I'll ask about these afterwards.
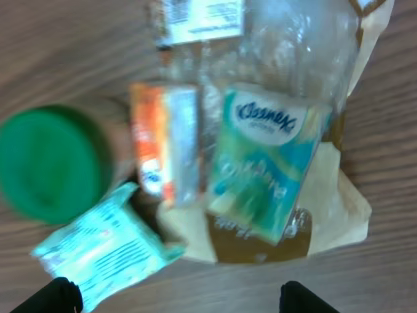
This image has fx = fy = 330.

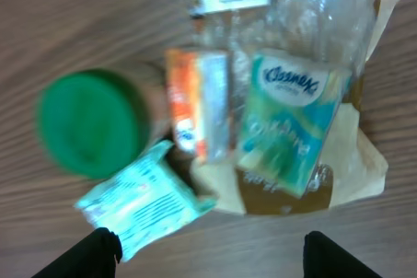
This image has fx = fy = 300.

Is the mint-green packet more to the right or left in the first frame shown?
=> left
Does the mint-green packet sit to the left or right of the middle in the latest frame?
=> left
